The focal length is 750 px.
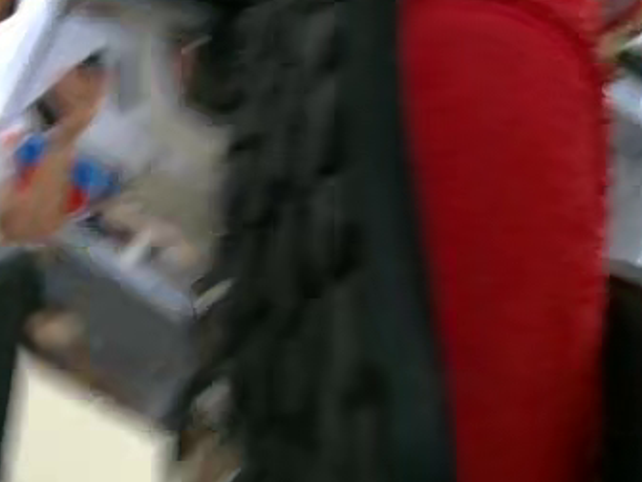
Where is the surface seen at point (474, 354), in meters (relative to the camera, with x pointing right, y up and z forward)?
(0.015, -0.011, 0.075)

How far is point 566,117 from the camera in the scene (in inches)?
3.11

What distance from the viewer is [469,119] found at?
0.078m

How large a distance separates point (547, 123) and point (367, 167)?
18 millimetres

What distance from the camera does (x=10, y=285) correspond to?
84mm

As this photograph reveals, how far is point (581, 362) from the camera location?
80 mm

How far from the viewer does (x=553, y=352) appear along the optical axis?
0.078m

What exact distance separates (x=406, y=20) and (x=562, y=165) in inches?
0.90

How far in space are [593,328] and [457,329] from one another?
0.049 ft

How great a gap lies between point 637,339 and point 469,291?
0.060ft

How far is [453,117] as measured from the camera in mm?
78

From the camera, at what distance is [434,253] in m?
0.076

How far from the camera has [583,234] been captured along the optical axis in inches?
3.09

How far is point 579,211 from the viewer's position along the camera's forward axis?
3.10 inches

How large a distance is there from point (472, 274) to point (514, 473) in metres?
0.019

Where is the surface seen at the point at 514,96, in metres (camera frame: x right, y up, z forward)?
(0.019, 0.015, 0.078)

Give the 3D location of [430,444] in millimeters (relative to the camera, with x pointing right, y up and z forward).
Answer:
(10, -19, 72)
